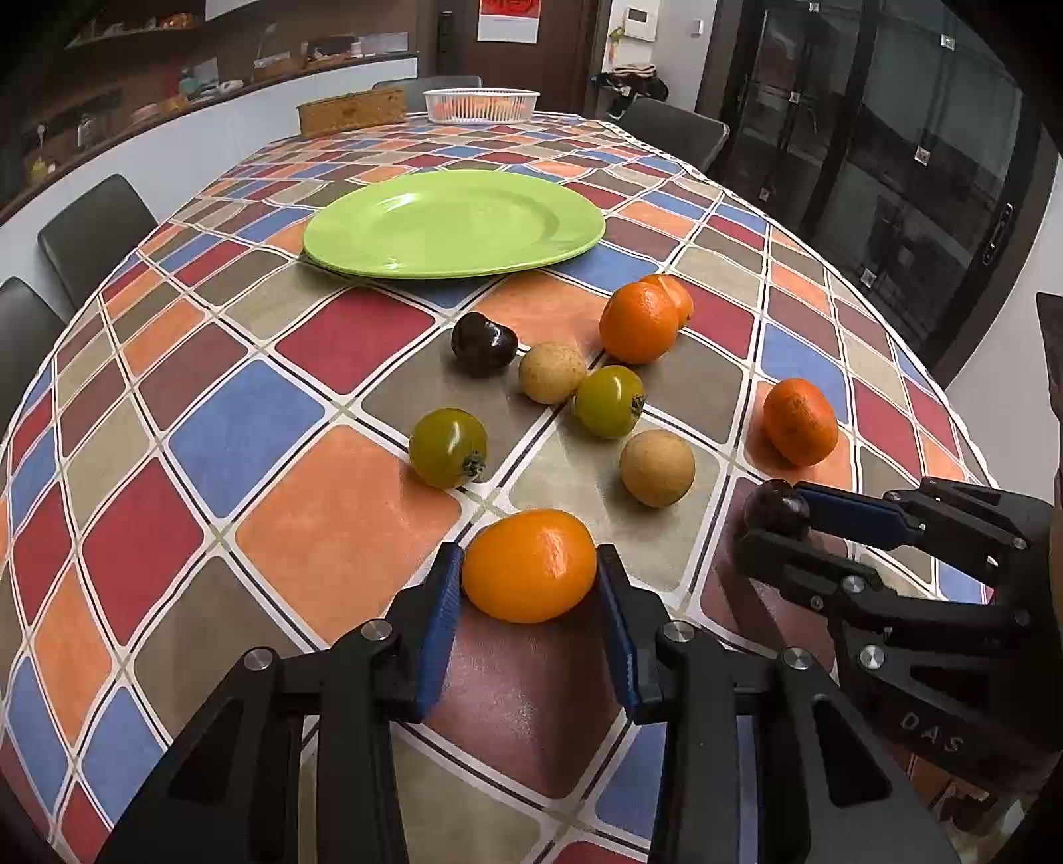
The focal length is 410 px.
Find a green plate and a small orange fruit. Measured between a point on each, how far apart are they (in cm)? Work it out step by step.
Green plate: at (455, 223), depth ≈ 26.8 cm
Small orange fruit: at (529, 565), depth ≈ 10.4 cm
Offset across the image ≈ 20.8 cm
Depth offset = 26.8 − 10.4 = 16.4 cm
Straight-line distance = √(offset across the image² + depth offset²) = √(20.8² + 16.4²) = 26.5 cm
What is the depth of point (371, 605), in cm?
11.5
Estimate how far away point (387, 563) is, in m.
0.124
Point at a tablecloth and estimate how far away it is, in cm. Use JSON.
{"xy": [279, 426], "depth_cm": 15.3}
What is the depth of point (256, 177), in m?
0.433
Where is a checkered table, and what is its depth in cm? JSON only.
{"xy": [299, 506], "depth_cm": 13.2}
